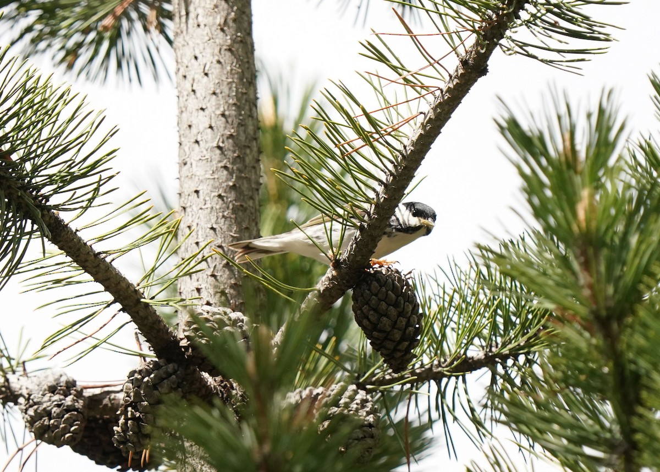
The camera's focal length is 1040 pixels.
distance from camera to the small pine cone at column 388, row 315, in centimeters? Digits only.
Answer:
65.0
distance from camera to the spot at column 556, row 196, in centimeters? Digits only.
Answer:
44.0
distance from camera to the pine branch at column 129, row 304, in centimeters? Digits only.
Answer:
63.1
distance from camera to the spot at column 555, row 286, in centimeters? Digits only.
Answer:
45.8
